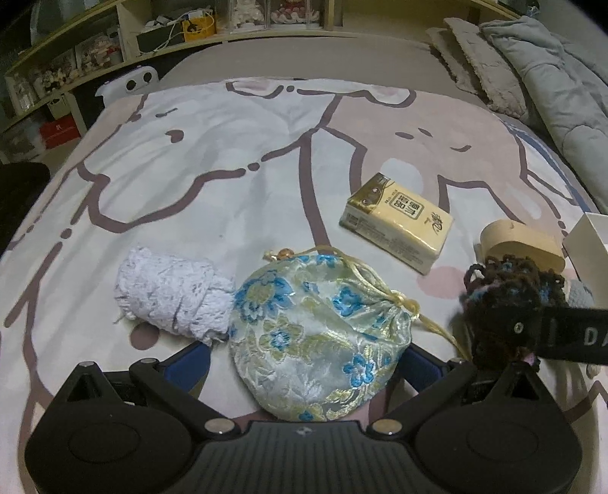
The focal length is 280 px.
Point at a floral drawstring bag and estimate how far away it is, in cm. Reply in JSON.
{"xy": [319, 338], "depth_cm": 12.4}
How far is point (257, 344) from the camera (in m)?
0.125
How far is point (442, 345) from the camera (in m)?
0.156
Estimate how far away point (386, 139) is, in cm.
28.4
